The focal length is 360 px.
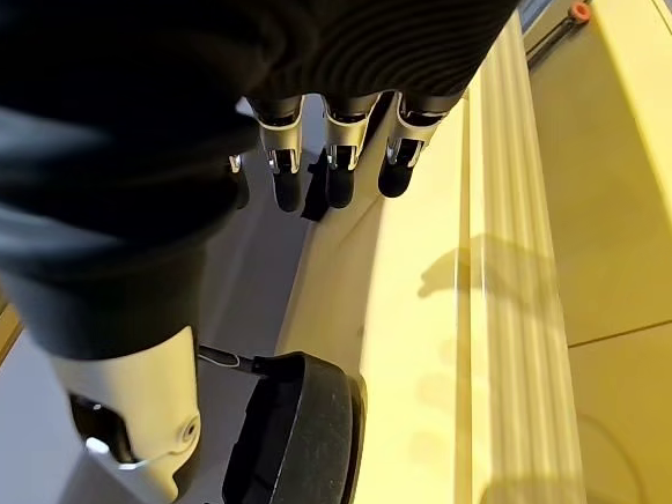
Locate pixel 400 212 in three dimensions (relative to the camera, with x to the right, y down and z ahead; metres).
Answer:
(0.046, -0.028, 0.264)

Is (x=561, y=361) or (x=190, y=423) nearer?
(x=190, y=423)

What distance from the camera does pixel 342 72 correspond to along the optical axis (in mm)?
81

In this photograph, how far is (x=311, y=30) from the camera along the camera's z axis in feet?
0.211

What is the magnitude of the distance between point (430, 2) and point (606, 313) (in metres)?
0.506

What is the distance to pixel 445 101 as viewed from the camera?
0.355ft

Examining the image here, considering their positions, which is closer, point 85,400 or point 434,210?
point 85,400

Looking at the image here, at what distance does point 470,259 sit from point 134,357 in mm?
150

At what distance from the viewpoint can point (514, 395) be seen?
14.2cm

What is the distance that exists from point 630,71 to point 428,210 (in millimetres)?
503

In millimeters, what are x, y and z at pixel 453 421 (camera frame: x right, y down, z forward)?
(46, 66, 143)

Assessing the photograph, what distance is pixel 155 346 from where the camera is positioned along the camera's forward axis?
0.062 meters

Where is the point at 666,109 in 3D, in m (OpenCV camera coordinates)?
(0.395, -0.170, 0.456)

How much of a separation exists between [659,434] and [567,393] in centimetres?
33.5

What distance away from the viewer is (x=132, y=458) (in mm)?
72

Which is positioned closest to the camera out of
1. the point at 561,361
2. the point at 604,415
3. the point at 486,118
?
the point at 561,361

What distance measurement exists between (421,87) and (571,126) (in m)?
0.628

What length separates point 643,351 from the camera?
0.403m

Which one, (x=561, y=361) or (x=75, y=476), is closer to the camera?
(x=561, y=361)

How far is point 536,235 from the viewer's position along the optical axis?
0.612ft

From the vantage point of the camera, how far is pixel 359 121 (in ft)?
0.459

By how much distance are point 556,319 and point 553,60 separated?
2.284 ft

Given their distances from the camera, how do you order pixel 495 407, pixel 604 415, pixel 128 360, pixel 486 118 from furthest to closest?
1. pixel 604 415
2. pixel 486 118
3. pixel 495 407
4. pixel 128 360
